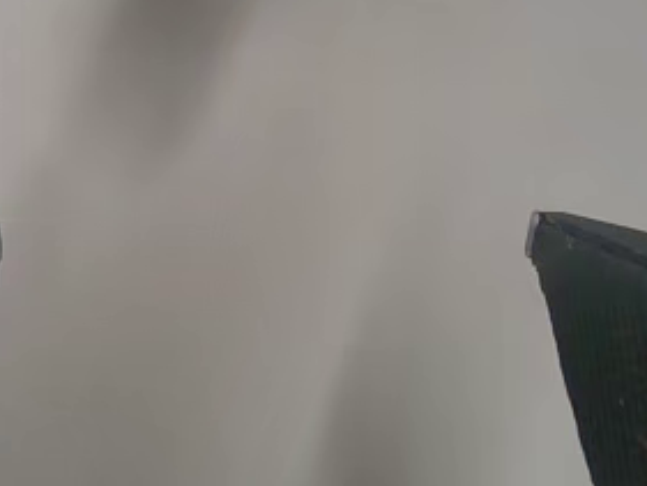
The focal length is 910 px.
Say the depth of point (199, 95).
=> about 17.6 centimetres
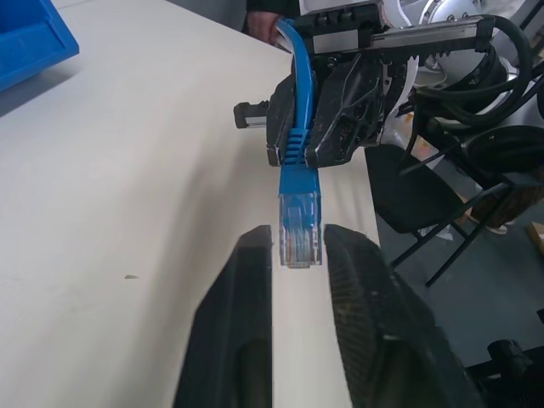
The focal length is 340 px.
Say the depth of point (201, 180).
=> about 26.0 centimetres
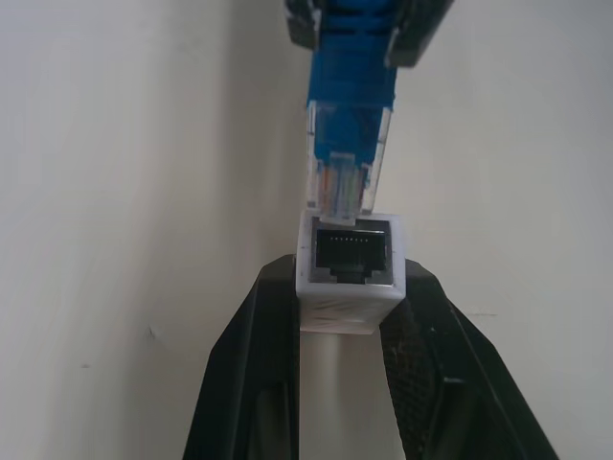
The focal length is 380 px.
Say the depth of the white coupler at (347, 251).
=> about 7.5 centimetres
